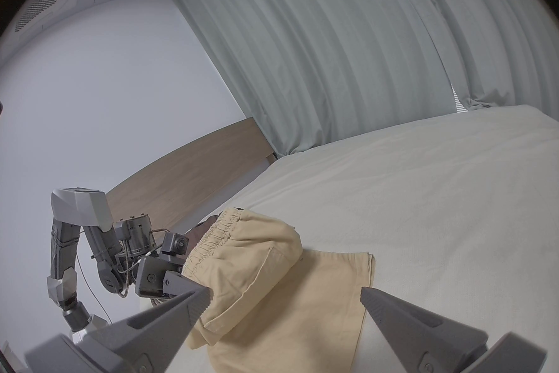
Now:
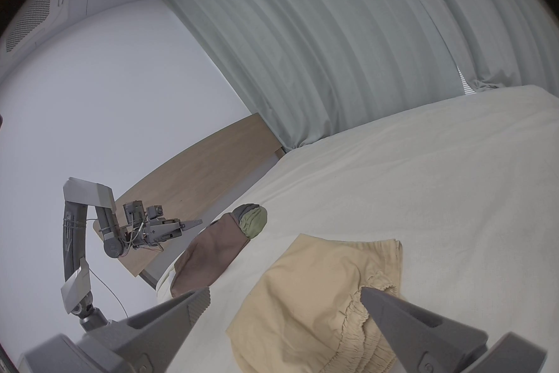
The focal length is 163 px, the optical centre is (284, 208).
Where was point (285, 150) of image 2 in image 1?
[276, 156]
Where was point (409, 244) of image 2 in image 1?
[381, 258]
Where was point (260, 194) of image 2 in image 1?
[248, 199]
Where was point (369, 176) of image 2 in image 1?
[353, 189]
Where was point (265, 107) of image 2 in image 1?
[259, 112]
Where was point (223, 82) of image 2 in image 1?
[220, 84]
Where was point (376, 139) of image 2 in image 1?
[364, 152]
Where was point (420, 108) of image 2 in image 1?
[411, 123]
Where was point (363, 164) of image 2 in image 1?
[348, 176]
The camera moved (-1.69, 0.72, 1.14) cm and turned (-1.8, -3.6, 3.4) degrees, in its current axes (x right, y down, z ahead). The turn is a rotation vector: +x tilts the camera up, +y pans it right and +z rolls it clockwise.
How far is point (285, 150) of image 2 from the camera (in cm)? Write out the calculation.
Match in image 1: (276, 156)
Lens distortion: small
Without the rotation = (276, 156) rotated by (1.8, 3.6, -3.4) degrees = (283, 151)
Parallax in x = 283 - 285 = -2 px, too small to triangulate
Estimated depth ≈ 146.7 cm
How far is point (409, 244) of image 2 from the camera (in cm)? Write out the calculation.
Match in image 1: (381, 258)
Lens distortion: too large to triangulate
Estimated depth ≈ 21.0 cm
